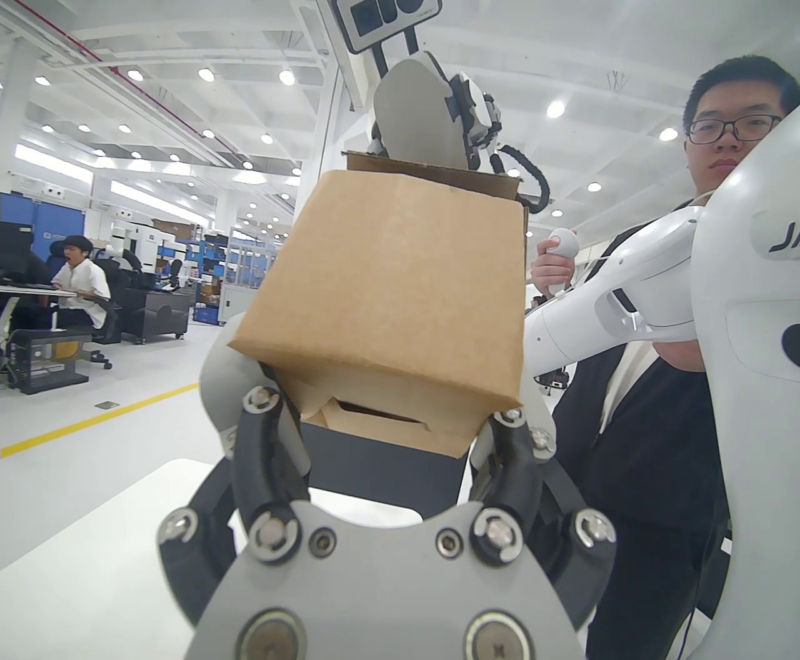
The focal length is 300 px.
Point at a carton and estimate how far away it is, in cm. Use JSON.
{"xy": [390, 305], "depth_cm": 8.8}
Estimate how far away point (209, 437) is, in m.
1.991
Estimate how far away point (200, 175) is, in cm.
568.9
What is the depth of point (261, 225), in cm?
621.2
